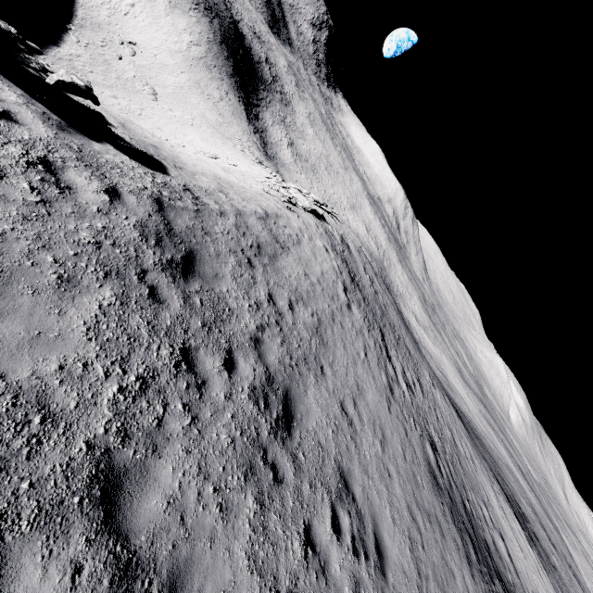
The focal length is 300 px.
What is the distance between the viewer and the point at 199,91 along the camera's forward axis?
54.3 meters

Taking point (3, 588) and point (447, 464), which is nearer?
point (3, 588)

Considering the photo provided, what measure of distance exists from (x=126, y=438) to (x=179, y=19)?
76917 millimetres

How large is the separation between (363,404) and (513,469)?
68.5 meters

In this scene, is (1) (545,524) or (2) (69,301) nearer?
(2) (69,301)

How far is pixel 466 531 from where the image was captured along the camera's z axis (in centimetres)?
1335

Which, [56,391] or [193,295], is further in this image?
[193,295]

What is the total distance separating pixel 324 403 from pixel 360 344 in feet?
20.2

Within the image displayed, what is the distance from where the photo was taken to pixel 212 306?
6.68 metres

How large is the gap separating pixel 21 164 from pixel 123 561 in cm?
582

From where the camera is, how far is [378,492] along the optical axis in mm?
8578

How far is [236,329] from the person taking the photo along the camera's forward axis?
694 cm

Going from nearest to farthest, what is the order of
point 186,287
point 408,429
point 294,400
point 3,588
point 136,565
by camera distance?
point 3,588, point 136,565, point 186,287, point 294,400, point 408,429

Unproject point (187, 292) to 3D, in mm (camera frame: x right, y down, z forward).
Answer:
(-2282, -87, 6215)

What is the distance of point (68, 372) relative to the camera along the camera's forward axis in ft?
12.2

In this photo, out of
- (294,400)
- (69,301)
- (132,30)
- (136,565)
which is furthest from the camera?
(132,30)

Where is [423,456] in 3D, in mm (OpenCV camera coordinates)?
(5865, 7357, 13648)

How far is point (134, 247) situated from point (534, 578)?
31333 mm

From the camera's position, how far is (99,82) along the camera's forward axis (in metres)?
40.0

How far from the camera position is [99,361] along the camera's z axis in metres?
4.08

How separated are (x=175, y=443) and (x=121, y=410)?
0.93m

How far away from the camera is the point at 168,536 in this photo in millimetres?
3719

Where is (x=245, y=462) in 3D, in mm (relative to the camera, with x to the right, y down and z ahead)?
(-909, 2938, 5238)
